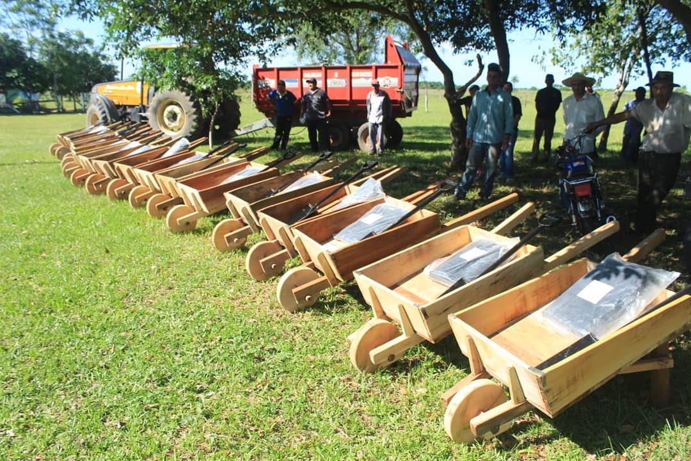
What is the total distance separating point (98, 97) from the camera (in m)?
13.4

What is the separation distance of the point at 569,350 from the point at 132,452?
2383 millimetres

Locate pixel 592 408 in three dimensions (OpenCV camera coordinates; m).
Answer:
(1.42, 1.02, 2.71)

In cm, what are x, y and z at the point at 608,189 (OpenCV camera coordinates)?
(414, -65, 739)

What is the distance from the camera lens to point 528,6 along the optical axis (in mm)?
7844

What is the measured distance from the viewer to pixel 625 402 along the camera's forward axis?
107 inches

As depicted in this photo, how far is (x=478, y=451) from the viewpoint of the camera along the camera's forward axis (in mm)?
2438

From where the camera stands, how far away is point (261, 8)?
213 inches

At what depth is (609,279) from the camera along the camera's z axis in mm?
2992

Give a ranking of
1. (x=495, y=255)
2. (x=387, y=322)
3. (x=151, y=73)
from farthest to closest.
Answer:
(x=151, y=73)
(x=495, y=255)
(x=387, y=322)

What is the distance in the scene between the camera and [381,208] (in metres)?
4.57

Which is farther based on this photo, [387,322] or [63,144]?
[63,144]

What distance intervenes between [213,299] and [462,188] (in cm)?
389

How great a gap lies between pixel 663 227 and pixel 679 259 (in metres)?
1.01

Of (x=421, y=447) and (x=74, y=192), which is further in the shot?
(x=74, y=192)

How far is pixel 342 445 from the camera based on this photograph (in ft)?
8.38

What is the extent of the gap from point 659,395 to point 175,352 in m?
3.12

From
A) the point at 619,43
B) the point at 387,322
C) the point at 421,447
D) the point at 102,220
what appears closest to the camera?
the point at 421,447

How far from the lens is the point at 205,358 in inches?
131

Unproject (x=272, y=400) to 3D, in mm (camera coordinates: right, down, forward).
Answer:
(-448, 1048, 2902)

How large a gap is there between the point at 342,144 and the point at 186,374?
9342 mm

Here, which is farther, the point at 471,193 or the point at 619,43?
the point at 619,43

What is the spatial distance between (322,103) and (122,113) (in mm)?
6896
